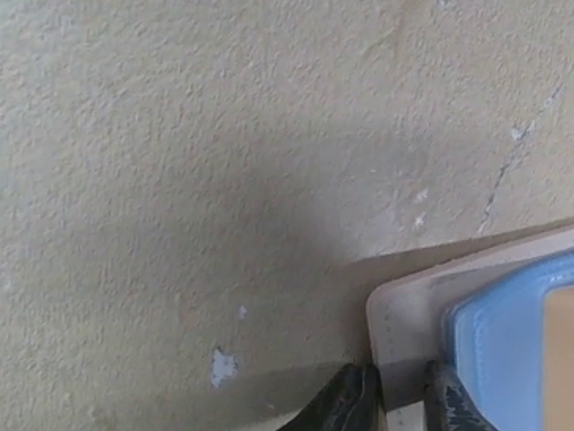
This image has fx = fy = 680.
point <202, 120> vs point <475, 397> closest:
point <202, 120>
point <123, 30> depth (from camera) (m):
0.120
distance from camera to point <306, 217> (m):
0.136
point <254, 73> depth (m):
0.126
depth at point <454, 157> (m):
0.139
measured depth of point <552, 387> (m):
0.158
